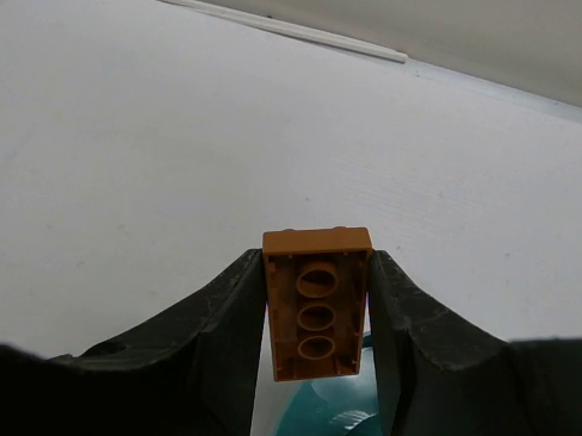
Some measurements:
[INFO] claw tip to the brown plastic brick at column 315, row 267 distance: 10 millimetres
